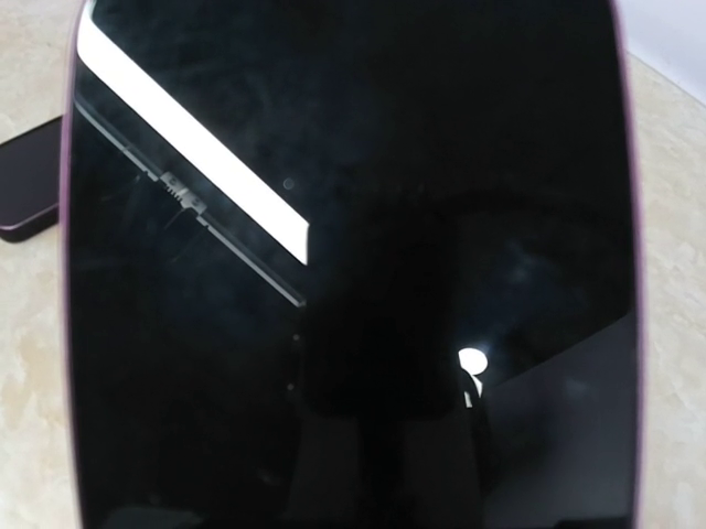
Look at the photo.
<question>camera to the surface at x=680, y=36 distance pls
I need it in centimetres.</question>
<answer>49.3 cm.</answer>
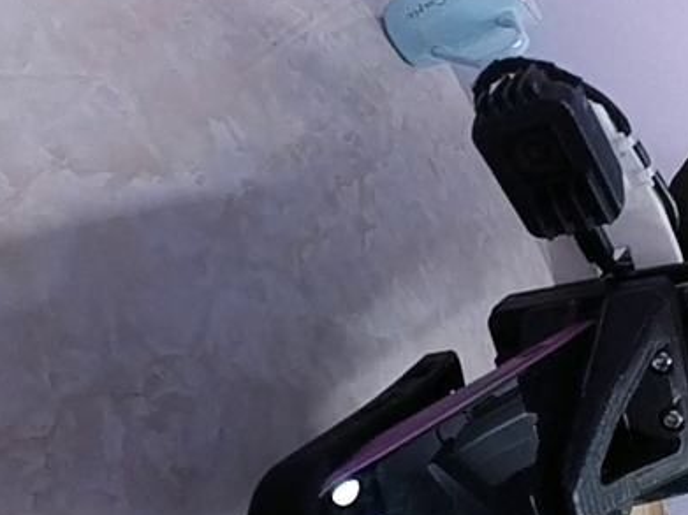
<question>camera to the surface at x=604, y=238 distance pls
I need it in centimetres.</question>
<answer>20.0 cm.</answer>
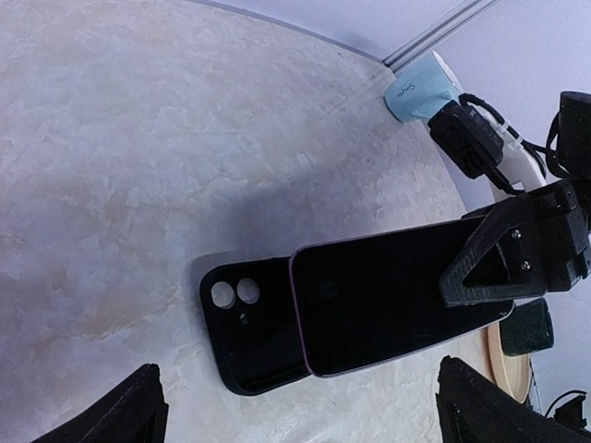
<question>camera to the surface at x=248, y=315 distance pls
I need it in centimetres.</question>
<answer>18.6 cm.</answer>
